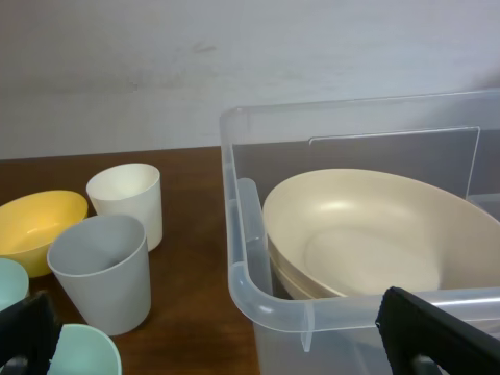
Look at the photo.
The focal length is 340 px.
Query: Dragging the cup located at (x=97, y=254) to the left in the image: toward the centre or away from the centre?
Result: Away from the centre.
Query: Turn this picture through a full turn: is the cup located at (x=97, y=254) then on the right or left of it?
Result: Left.
Query: Which way should a virtual pan shift the view, right or left, so that the yellow bowl located at (x=14, y=234) drifts toward the centre?
Result: Left.
